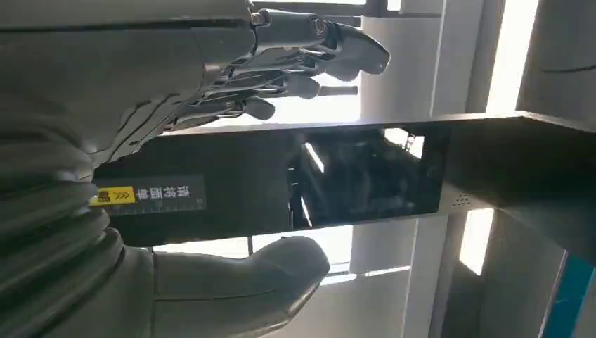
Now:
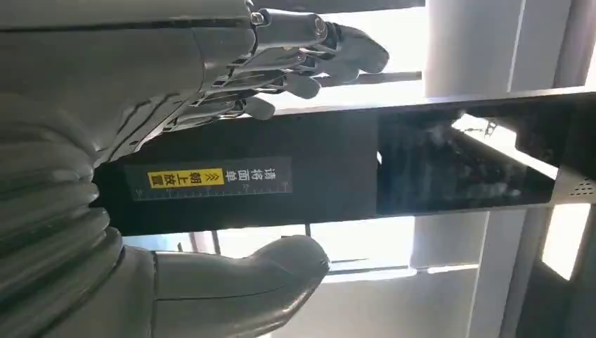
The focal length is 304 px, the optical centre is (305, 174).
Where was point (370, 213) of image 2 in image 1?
[283, 225]
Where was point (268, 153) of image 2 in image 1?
[184, 171]
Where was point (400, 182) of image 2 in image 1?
[311, 196]
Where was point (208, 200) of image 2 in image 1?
[122, 216]
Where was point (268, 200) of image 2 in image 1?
[185, 215]
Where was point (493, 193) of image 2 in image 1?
[393, 205]
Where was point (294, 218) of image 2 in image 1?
[211, 232]
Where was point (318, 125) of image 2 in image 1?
[231, 145]
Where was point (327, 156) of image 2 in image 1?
[241, 173]
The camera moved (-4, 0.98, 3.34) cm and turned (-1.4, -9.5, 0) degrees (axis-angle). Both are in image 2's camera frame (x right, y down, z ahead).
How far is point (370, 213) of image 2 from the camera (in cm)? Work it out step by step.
Same point in image 1: (283, 225)
Lens distortion: small
With the camera's turn undone = (283, 225) rotated by (1.4, 9.5, 0) degrees = (334, 217)
Disparity in x = 334 - 370 = -36 px
Pixels from centre = 334 - 305 = 29 px
Depth = (focal length · move right - pixels from centre · move ahead) / disparity = (304 · (-4) - 29 · 3.34) / (-36) = (-1216 - 96.86) / (-36) = -1312.86 / (-36) = 36.5 cm
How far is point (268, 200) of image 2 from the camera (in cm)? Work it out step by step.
Same point in image 1: (185, 215)
Lens distortion: small
With the camera's turn undone = (185, 215) rotated by (1.4, 9.5, 0) degrees = (240, 206)
Disparity in x = 240 - 268 = -28 px
Pixels from centre = 240 - 305 = -65 px
Depth = (focal length · move right - pixels from centre · move ahead) / disparity = (304 · (-4) - (-65) · 3.34) / (-28) = (-1216 - (-217.1)) / (-28) = -998.9 / (-28) = 35.7 cm
